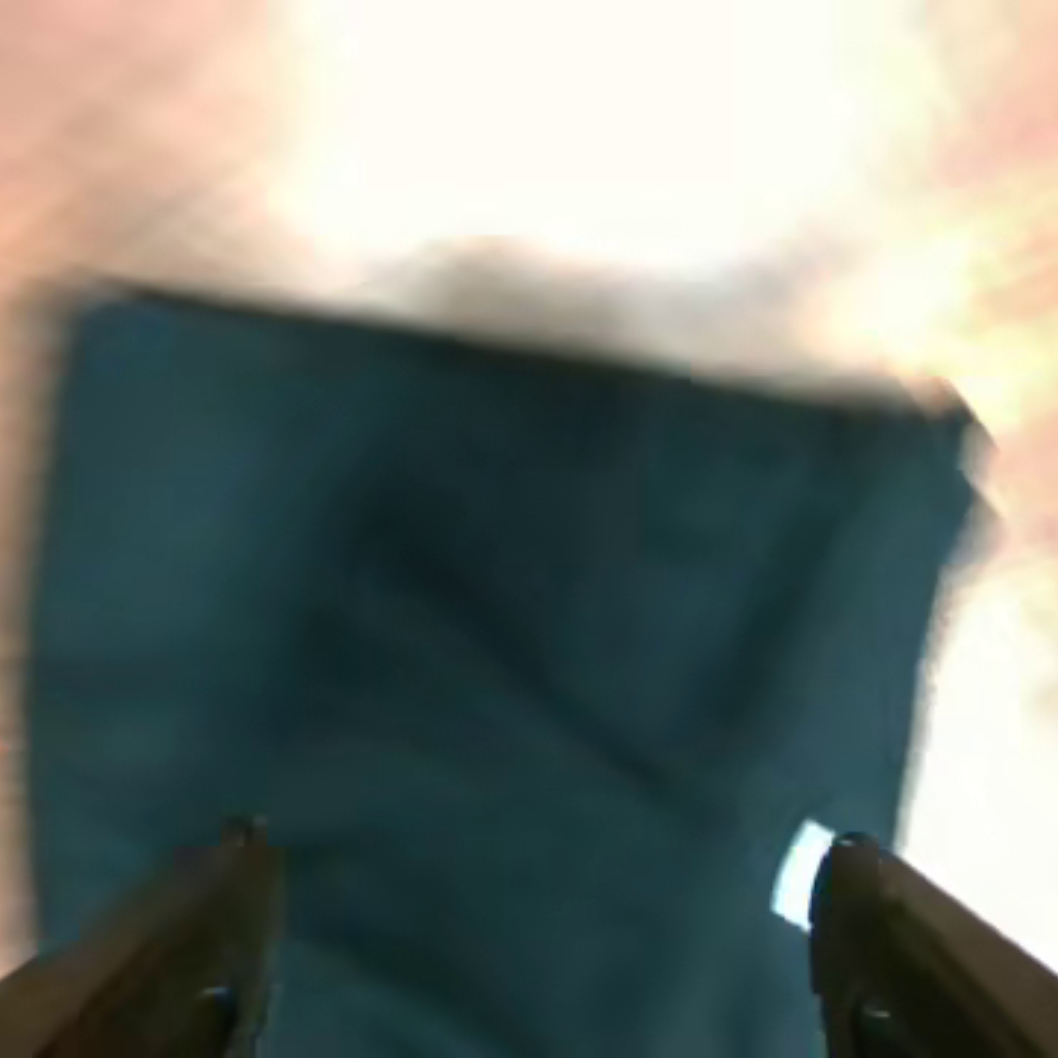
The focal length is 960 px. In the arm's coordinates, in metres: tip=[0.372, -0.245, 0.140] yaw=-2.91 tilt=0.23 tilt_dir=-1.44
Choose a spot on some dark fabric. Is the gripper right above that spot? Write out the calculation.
Dark fabric: at (480, 606)
Spot straight below the gripper: (536, 531)
Error right in the picture ≈ -0.014 m
Error up in the picture ≈ -0.020 m
Picture right, in the arm's axes = (cos(yaw), sin(yaw)) = (cos(-2.91), sin(-2.91)) = (-0.973, -0.230)
Picture up, in the arm's axes = (-sin(yaw), cos(yaw)) = (0.230, -0.973)
Move = error right × picture right + error up × picture up = -0.014 × (-0.973, -0.230) + (-0.020) × (0.230, -0.973) = (0.009, 0.023) m
Target = tip + move = (0.372, -0.245) + (0.009, 0.023) = (0.381, -0.222) m
Length of the move = √(0.009² + 0.023²) = 0.025 m
Lined up (within 0.02 m)? 0.025 ≥ 0.02, so no
